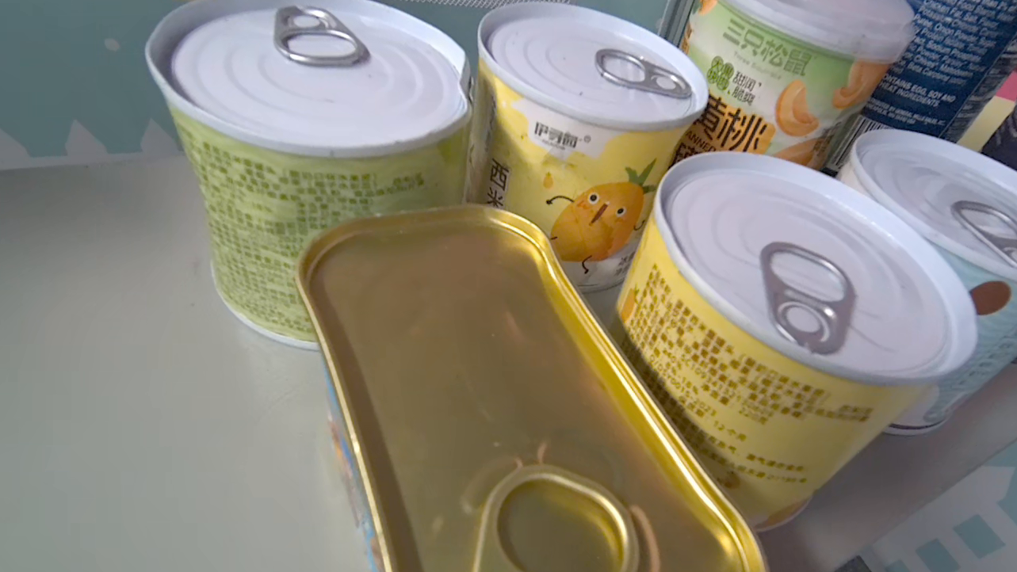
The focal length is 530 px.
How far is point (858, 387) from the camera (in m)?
0.102
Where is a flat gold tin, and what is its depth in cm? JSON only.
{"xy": [491, 425], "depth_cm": 9.1}
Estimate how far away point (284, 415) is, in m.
0.139
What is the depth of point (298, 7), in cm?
14.8
